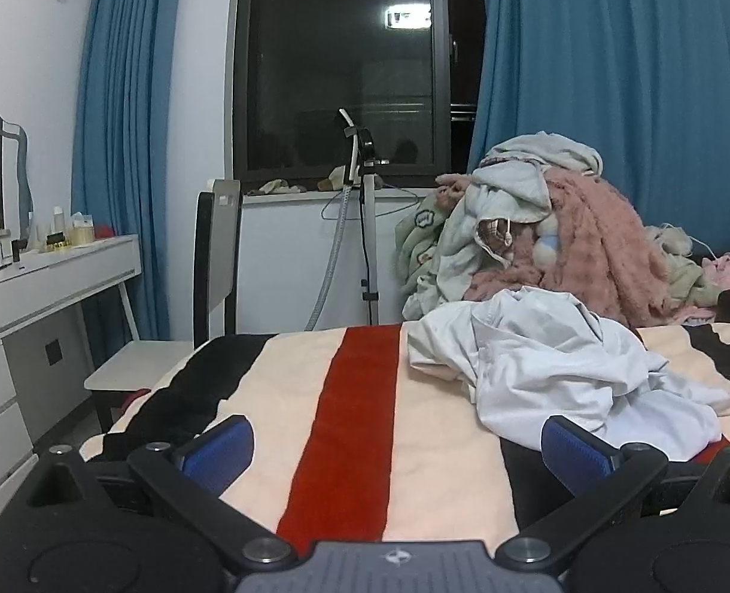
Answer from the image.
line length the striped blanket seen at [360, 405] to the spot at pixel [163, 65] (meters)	1.81
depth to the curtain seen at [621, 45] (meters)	1.45
